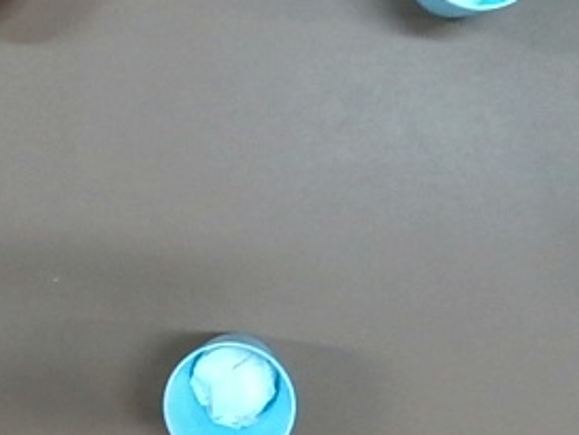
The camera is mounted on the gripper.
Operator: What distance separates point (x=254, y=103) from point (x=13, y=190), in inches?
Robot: 6.5 inches
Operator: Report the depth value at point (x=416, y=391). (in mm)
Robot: 548 millimetres
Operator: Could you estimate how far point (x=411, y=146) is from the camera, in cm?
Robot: 53.8 centimetres
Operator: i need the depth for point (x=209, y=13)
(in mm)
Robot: 532 millimetres
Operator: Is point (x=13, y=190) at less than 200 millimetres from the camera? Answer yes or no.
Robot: No
